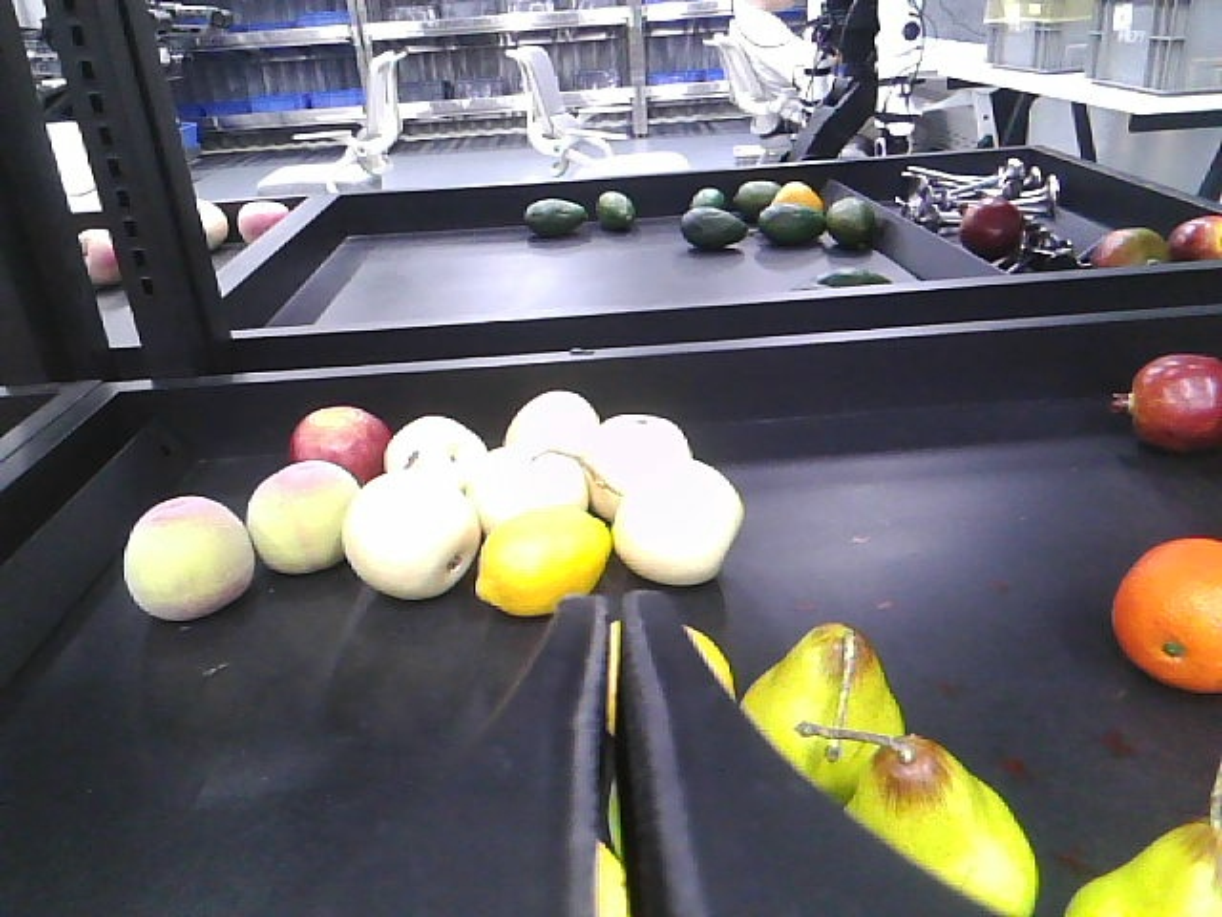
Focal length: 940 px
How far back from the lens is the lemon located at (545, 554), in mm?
It's roughly 578 millimeters from the lens.

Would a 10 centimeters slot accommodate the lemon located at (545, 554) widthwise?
Yes

